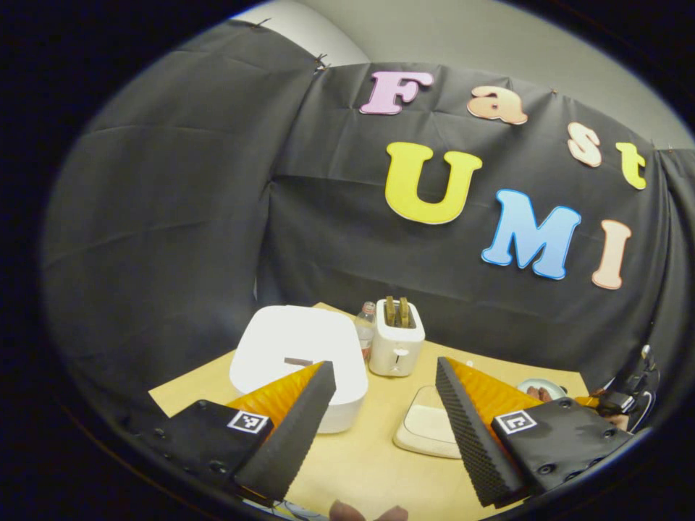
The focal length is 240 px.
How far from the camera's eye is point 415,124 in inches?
29.17

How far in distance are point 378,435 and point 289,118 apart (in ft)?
4.721

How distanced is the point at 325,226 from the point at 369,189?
248mm

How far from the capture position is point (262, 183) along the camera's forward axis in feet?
3.233

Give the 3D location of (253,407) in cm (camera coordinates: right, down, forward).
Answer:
(-5.0, 7.9, 8.4)

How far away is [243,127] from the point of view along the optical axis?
2.497ft

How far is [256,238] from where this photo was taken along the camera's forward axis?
1055 mm

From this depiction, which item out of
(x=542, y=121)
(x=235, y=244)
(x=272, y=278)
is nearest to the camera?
(x=542, y=121)

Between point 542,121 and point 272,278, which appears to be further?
point 272,278

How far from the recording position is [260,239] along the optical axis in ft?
3.552

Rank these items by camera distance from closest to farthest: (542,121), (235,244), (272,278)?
(542,121) < (235,244) < (272,278)

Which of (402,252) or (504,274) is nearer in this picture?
(504,274)

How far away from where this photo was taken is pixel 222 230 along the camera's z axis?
2.850ft

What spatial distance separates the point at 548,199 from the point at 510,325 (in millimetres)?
546

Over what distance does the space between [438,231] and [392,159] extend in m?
0.362

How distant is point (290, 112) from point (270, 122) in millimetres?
154

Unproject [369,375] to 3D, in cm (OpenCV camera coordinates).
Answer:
(5.2, 38.5, 60.5)

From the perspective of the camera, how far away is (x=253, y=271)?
108.2 centimetres

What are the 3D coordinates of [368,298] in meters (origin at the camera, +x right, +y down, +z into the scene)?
(0.080, 0.173, 0.910)

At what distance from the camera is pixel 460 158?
0.682 meters

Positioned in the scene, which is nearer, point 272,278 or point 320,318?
point 320,318

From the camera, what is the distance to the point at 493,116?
586mm

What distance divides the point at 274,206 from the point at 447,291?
878mm
